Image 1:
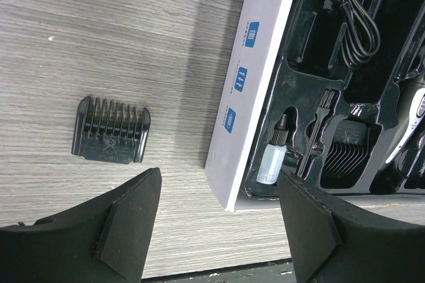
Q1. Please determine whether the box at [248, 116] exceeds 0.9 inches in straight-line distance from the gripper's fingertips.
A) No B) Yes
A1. B

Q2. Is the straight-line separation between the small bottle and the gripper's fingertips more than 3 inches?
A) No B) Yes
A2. A

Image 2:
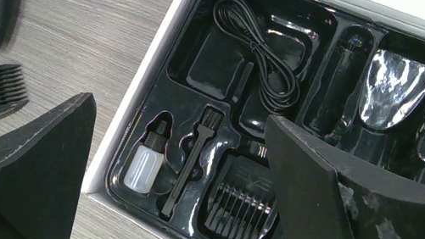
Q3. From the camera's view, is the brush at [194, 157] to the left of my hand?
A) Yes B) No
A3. B

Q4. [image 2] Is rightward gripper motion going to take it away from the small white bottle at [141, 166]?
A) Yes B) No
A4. A

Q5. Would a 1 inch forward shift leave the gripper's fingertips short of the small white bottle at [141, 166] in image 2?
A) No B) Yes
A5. B

